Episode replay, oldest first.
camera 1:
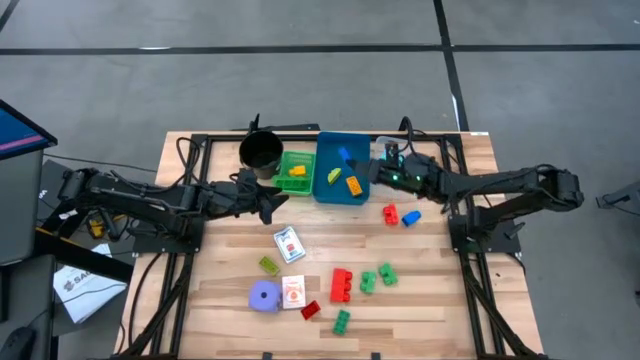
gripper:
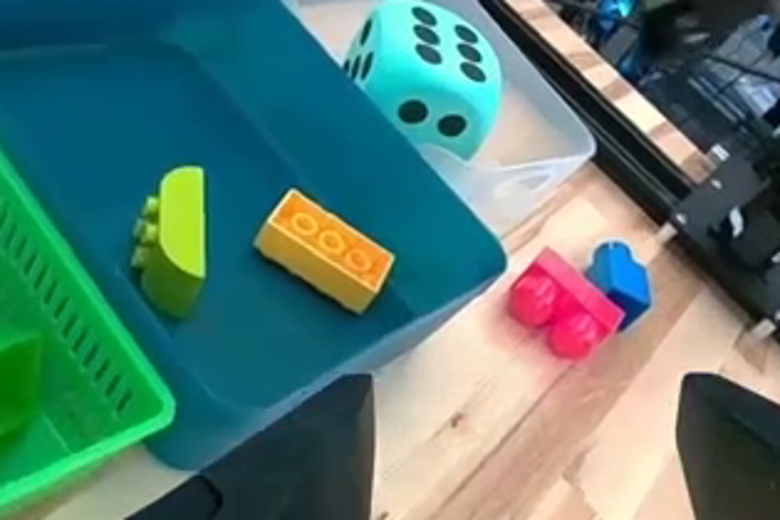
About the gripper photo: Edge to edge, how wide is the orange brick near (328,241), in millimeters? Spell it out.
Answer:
Thirty-nine millimetres.
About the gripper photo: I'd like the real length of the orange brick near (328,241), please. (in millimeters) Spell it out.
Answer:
Sixty-seven millimetres.
